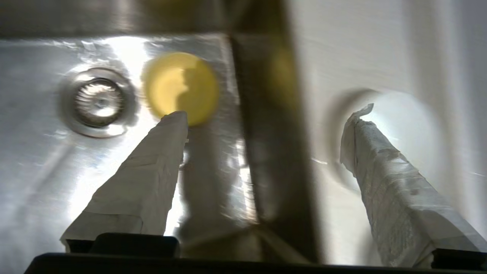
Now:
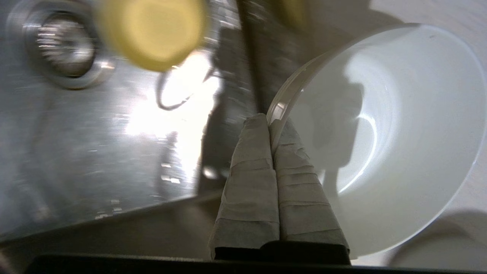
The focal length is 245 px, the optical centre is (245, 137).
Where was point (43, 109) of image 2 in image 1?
[60, 152]
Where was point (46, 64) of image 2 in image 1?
[75, 115]
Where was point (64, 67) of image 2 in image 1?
[89, 118]
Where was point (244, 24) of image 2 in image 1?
[236, 102]
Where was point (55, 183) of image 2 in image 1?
[46, 224]
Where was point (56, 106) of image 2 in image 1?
[73, 150]
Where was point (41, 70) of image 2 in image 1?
[70, 119]
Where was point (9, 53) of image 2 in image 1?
[47, 103]
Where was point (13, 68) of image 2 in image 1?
[45, 115]
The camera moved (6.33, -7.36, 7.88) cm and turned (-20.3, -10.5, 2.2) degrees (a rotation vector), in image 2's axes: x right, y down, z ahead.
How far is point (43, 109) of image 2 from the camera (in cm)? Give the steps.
In image 1: (60, 152)
Lens distortion: small
With the camera's turn undone = (60, 152) rotated by (20.3, 10.5, -2.2) degrees = (117, 72)
Shift in x = 117 - 43 = 74 px
Pixels from centre = 117 - 245 = -128 px
Depth = (focal length * move right - pixels from centre * move ahead) / shift = (245 * 6.33 - (-128) * 7.88) / 74 = (1550.85 - (-1008.64)) / 74 = 2559.49 / 74 = 34.6 cm
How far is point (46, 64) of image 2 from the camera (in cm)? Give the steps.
In image 1: (75, 115)
Lens distortion: small
With the camera's turn undone = (75, 115) rotated by (20.3, 10.5, -2.2) degrees = (121, 34)
Shift in x = 121 - 46 = 75 px
Pixels from centre = 121 - 245 = -124 px
Depth = (focal length * move right - pixels from centre * move ahead) / shift = (245 * 6.33 - (-124) * 7.88) / 75 = (1550.85 - (-977.12)) / 75 = 2527.97 / 75 = 33.7 cm
